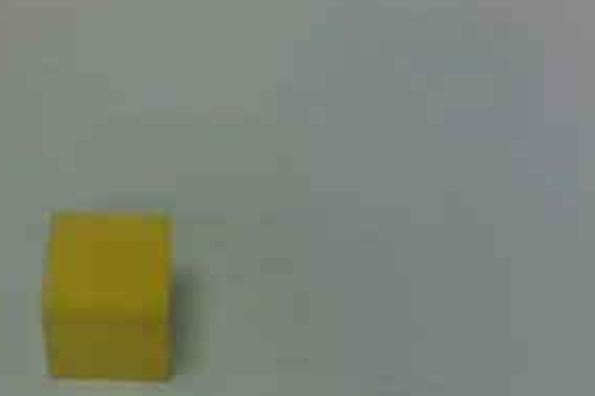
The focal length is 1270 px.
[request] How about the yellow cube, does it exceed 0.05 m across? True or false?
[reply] False
